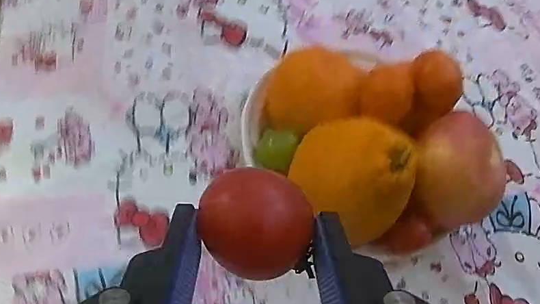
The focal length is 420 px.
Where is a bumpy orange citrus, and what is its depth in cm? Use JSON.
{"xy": [351, 179], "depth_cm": 22.7}
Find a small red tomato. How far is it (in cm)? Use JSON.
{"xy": [406, 233], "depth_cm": 26.2}
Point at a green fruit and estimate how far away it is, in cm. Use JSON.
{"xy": [273, 146], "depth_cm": 29.7}
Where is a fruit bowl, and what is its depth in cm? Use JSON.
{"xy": [252, 112], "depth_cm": 32.7}
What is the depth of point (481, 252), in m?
0.30
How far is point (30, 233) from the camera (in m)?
0.26
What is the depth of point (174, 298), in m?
0.08
